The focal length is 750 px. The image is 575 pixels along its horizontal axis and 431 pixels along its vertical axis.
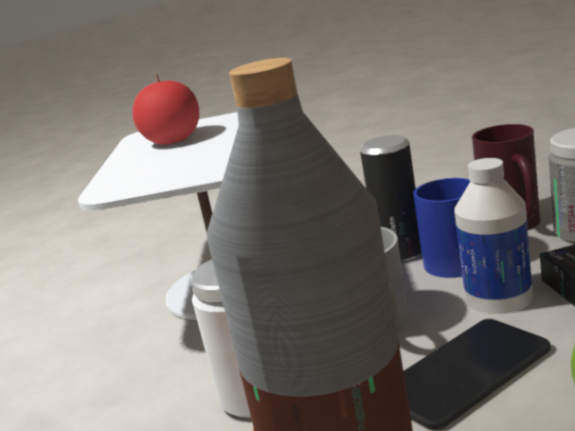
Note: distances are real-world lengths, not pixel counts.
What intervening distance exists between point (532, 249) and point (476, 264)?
14.5 centimetres

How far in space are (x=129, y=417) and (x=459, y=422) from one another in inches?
11.09

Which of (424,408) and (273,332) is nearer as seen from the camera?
(273,332)

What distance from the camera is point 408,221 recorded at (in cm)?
81.2

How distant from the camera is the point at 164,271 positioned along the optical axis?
931 mm

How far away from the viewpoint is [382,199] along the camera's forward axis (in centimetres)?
80.3

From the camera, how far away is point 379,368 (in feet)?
1.235

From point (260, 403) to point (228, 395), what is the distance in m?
0.231

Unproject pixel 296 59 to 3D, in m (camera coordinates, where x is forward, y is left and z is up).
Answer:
(2.169, -0.024, 0.455)

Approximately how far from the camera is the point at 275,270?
34.4 cm

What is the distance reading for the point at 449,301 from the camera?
735mm

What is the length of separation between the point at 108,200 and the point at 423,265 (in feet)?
1.126

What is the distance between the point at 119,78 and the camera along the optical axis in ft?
8.230

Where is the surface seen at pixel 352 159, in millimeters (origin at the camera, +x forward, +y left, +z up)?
(1203, -105, 90)

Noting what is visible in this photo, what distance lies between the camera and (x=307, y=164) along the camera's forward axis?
0.347 meters

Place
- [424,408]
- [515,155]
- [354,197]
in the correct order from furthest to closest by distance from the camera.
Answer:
1. [515,155]
2. [424,408]
3. [354,197]

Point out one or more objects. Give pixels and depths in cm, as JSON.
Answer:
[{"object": "phone", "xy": [469, 370], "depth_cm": 61.2}, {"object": "bottle", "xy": [494, 242], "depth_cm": 67.1}, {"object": "can", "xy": [393, 189], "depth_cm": 79.6}]

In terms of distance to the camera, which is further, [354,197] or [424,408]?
[424,408]
